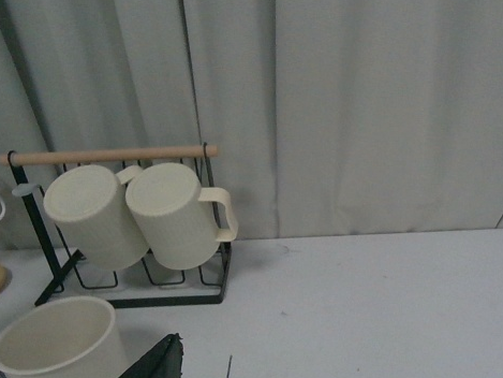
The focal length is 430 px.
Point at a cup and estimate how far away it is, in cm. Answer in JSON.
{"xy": [171, 207], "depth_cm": 42.5}
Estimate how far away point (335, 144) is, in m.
0.554
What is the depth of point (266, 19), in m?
0.471
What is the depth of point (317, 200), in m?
0.609
